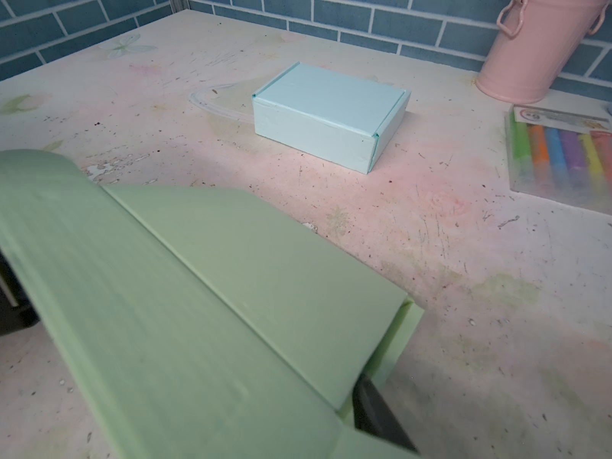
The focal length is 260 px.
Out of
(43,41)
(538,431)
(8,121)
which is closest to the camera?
(538,431)

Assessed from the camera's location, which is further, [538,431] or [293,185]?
[293,185]

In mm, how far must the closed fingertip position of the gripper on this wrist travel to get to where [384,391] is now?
99

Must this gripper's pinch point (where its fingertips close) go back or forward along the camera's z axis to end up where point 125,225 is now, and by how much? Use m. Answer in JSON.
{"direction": "forward", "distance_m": 0.025}

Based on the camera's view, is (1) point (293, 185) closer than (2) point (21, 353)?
No

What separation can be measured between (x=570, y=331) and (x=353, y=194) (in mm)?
193

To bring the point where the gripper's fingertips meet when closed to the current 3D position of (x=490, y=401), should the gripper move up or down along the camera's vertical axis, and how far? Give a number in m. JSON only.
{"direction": "down", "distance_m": 0.047}

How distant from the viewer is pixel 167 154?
30.6 centimetres

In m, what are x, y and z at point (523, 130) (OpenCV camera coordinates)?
(0.250, -0.107, 0.310)

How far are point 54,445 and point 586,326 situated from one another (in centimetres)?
36.2

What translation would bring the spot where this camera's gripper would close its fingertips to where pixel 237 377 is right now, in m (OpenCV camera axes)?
(-0.019, -0.010, -0.011)

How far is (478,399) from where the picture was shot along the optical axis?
0.162 m

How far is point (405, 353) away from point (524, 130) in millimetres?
293

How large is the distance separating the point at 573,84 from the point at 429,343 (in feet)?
1.623

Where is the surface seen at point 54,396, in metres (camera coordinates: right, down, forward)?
(-0.163, 0.101, 0.158)

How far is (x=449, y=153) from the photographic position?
311mm

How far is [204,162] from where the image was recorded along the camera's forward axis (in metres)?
0.297

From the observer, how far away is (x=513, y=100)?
1.240 feet

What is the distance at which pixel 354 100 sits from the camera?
29.6 centimetres

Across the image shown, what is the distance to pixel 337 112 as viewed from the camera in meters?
0.281

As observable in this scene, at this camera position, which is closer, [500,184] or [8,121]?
[500,184]

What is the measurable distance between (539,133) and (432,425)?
1.061ft

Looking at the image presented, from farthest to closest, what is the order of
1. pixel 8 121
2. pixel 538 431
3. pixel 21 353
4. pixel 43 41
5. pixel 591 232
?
1. pixel 43 41
2. pixel 8 121
3. pixel 591 232
4. pixel 21 353
5. pixel 538 431

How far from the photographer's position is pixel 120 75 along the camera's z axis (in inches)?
17.03

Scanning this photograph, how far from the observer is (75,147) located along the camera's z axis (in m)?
0.314

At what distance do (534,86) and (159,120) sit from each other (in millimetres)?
505

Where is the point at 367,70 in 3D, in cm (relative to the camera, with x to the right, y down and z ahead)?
(10.1, -24.6, 44.3)
